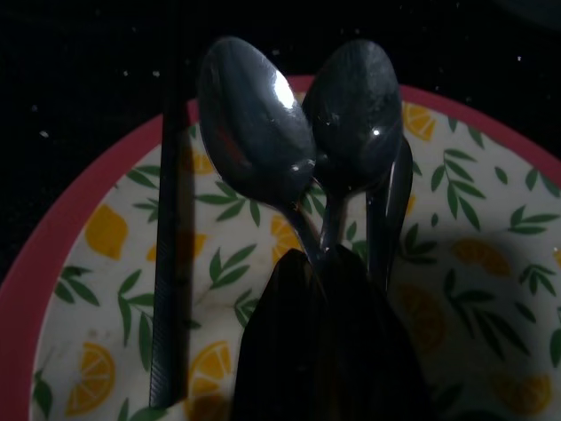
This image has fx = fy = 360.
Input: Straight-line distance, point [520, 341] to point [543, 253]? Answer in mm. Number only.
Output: 34
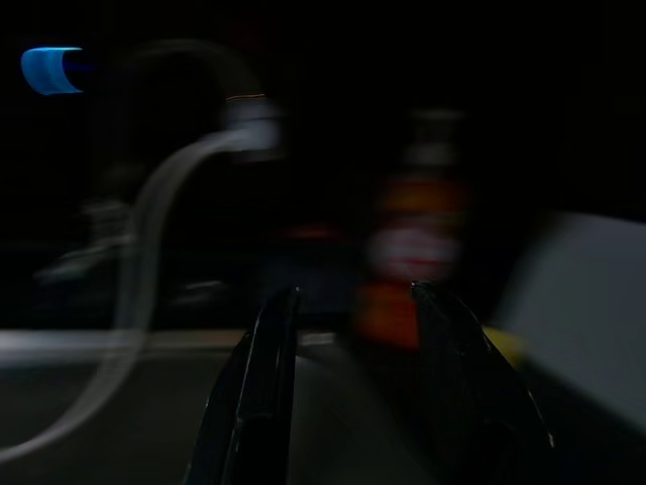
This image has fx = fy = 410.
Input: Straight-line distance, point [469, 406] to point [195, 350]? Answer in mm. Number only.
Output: 417
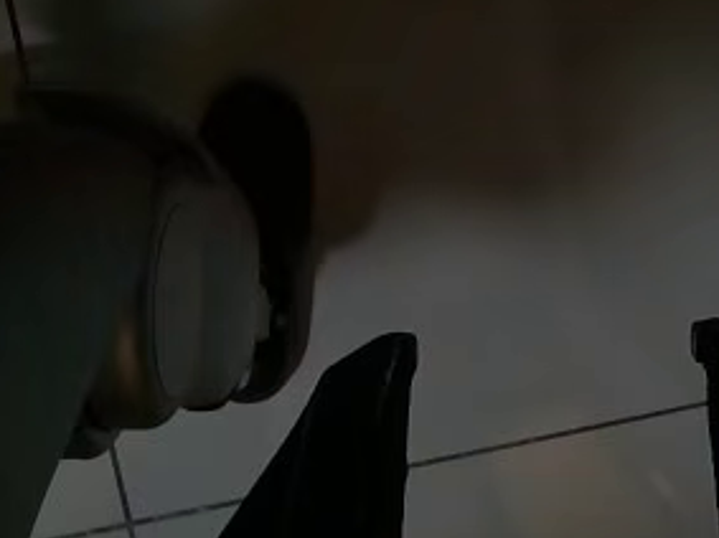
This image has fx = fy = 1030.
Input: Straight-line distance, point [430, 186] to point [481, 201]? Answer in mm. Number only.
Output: 32
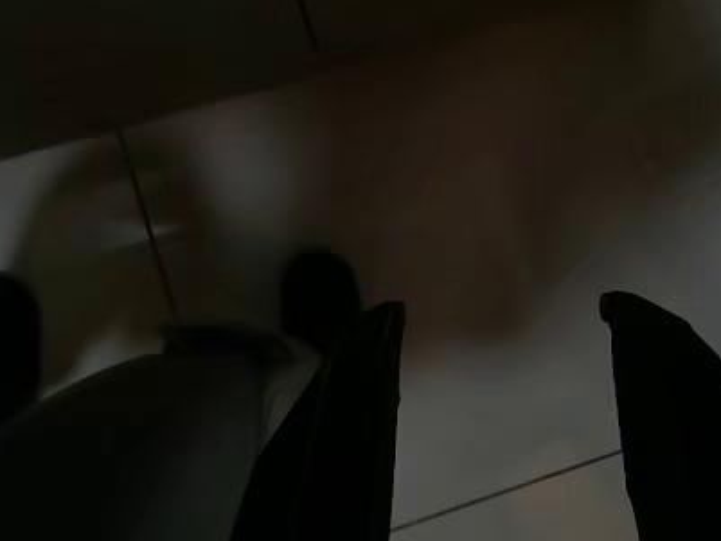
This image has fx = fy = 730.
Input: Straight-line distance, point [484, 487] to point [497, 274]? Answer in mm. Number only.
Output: 183
